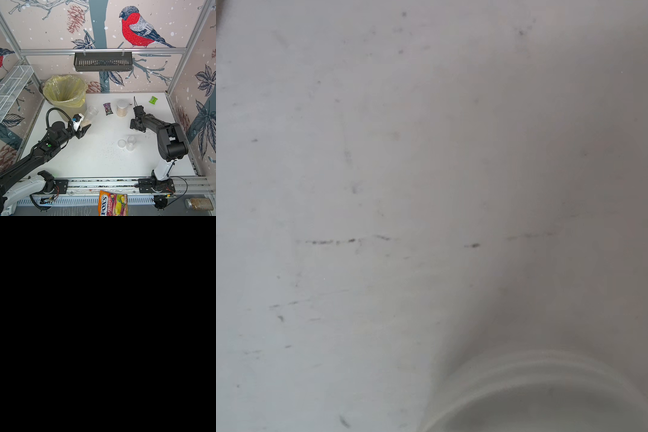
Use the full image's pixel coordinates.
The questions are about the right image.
**Question:** Let me know the depth of pixel (476, 269). I need it in cm. Return JSON.
**Answer:** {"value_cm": 10.5}

**Question:** What is the depth value of pixel (306, 259) in cm? Return JSON.
**Answer:** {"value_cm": 11.9}

**Question:** Any idea how far pixel (512, 423) is from pixel (600, 35) in cm? Return JSON.
**Answer:** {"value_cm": 9.3}

**Question:** Pixel (267, 316) — depth in cm? Return JSON.
**Answer:** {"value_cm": 12.3}

**Question:** How far away does pixel (594, 278) sit from the point where this was shot in cm? Return JSON.
**Answer:** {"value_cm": 9.5}

**Question:** Can you estimate how far pixel (337, 118) is from pixel (306, 259) in cm? Return JSON.
**Answer:** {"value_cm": 3.5}

**Question:** quick q: pixel (337, 118) farther from cam than pixel (600, 35)? Return JSON.
**Answer:** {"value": true}

